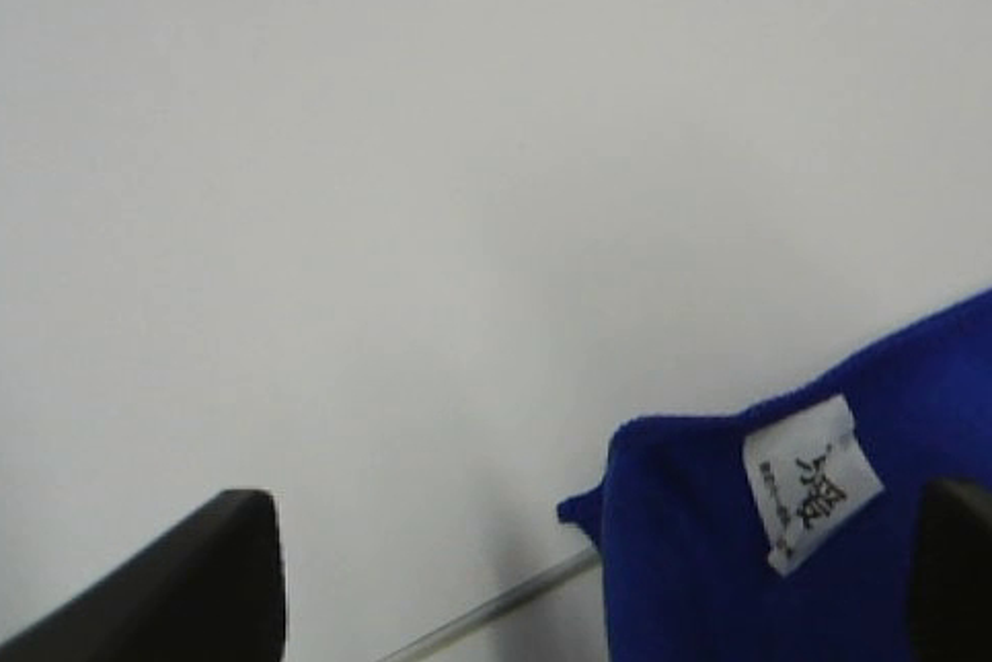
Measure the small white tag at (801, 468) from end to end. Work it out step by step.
Real size ~ 2.5 cm
Endpoints: (782, 421), (829, 533)
Size in the image = sqrt((829 - 782)**2 + (533 - 421)**2) = 121 px
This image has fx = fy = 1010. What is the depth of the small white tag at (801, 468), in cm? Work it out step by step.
Distance = focal length * real size / size in the image = 1010 * 2.5 / 121 = 20.9 cm
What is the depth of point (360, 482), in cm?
23.7
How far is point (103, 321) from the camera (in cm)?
28.3
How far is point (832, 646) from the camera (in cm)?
19.3
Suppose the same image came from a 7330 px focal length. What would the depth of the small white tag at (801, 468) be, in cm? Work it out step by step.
Distance = focal length * real size / size in the image = 7330 * 2.5 / 121 = 151.4 cm
